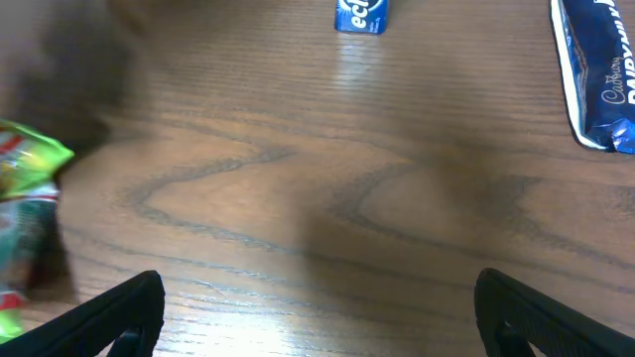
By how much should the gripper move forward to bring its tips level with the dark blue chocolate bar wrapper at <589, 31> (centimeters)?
The dark blue chocolate bar wrapper at <589, 31>: 16.5 centimeters.
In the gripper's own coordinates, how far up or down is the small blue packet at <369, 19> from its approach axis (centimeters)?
For the arm to point straight at the small blue packet at <369, 19>, its up/down shift in the gripper's own frame is 7.9 centimeters up.
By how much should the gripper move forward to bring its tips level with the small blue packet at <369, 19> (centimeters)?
The small blue packet at <369, 19>: 18.8 centimeters.
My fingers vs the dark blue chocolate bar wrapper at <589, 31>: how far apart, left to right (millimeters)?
That's 183 millimeters right.
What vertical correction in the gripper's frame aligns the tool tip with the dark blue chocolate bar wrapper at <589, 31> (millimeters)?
The up/down offset of the dark blue chocolate bar wrapper at <589, 31> from the tool axis, in gripper coordinates, is 71 millimeters up.
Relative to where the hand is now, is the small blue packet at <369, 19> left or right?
Easy: right.
